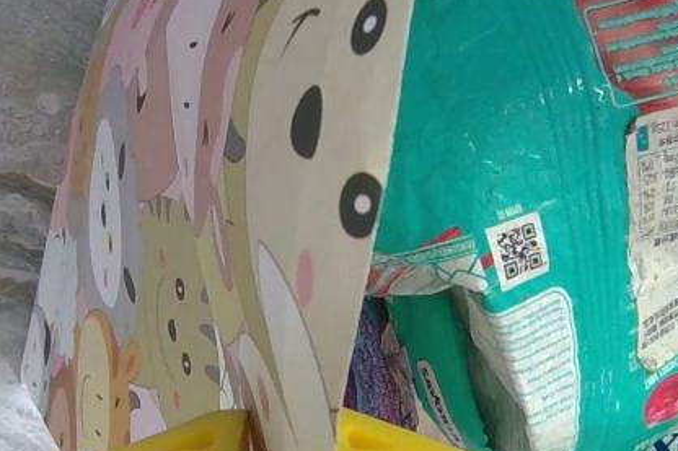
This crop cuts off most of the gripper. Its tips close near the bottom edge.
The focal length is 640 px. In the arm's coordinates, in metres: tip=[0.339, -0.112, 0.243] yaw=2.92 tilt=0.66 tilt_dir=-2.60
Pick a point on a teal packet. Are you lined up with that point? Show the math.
Teal packet: pixel (576, 266)
Where the gripper would land, going straight down: (179, 375)
Error right in the image ≈ 0.066 m
Error up in the image ≈ 0.022 m
Image right, in the arm's axes = (cos(yaw), sin(yaw)) = (cos(2.92), sin(2.92)) = (-0.976, 0.220)
Image up, in the arm's axes = (-sin(yaw), cos(yaw)) = (-0.220, -0.976)
Move = error right * image right + error up * image up = 0.066 * (-0.976, 0.220) + 0.022 * (-0.220, -0.976) = (-0.069, -0.007) m
Target = tip + move = (0.339, -0.112) + (-0.069, -0.007) = (0.270, -0.119) m
Distance to move = sqrt((-0.069)^2 + (-0.007)^2) = 0.069 m
Lined up (within 0.02 m)? 0.069 >= 0.02, so no
